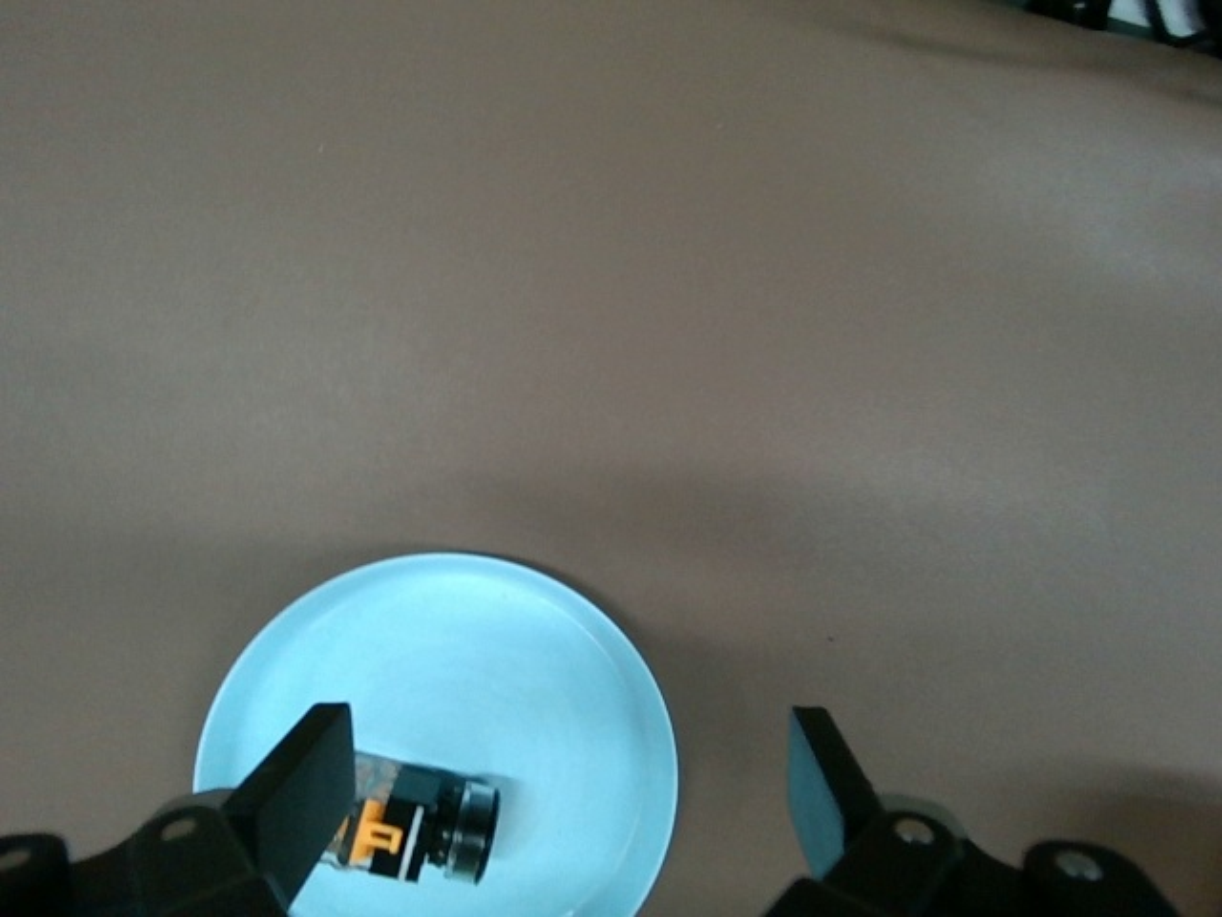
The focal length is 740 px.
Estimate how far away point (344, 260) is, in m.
0.30
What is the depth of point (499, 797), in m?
0.29
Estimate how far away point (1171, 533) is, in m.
0.34
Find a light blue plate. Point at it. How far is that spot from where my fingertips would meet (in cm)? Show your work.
Where the fingertips would meet: pixel (570, 746), depth ≈ 16.4 cm
Light blue plate: pixel (472, 667), depth ≈ 30.2 cm
Forward = object depth − fingertip depth = 30.2 − 16.4 = 13.8 cm
Right of the fingertips ≈ -4.9 cm
Down from the fingertips ≈ 2.0 cm
Straight-line distance = √(forward² + right² + down²) = √(13.8² + (-4.9)² + 2.0²) = 14.8 cm
